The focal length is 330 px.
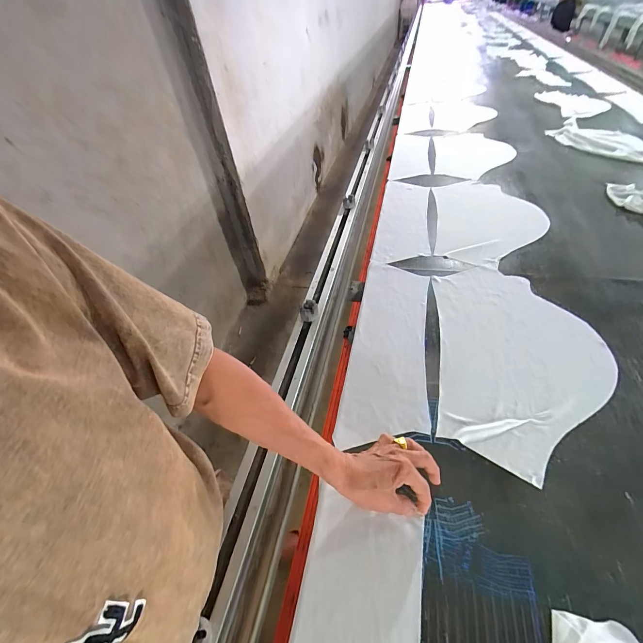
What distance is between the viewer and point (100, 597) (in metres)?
0.201

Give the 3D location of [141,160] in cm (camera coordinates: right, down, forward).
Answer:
(-59.0, -53.0, 107.2)

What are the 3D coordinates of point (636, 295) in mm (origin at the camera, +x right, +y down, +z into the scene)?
(678, -57, 703)

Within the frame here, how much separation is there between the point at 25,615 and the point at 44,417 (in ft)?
0.310

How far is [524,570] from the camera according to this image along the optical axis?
388 millimetres

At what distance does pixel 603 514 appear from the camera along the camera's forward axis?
1.398 ft

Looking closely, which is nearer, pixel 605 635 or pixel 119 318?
pixel 119 318

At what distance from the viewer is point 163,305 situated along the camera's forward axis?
32.0cm

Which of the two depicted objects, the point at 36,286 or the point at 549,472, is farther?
the point at 549,472

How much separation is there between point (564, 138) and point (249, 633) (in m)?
1.910

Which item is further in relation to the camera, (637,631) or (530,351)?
(530,351)

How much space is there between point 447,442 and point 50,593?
0.475 meters

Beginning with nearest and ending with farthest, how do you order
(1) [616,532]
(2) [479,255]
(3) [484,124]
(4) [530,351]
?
(1) [616,532] < (4) [530,351] < (2) [479,255] < (3) [484,124]

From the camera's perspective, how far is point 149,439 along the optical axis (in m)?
0.245

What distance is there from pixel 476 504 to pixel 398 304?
41.2 centimetres

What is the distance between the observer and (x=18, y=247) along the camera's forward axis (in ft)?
0.614

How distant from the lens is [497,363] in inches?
23.44

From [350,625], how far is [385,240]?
0.816 meters

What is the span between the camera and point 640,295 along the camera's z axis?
0.701 meters

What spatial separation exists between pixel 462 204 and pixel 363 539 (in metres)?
0.983

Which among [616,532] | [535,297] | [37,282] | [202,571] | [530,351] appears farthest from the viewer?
[535,297]

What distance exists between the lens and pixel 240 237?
167.6 cm

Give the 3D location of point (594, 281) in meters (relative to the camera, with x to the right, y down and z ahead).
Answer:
(0.616, -0.090, 0.736)
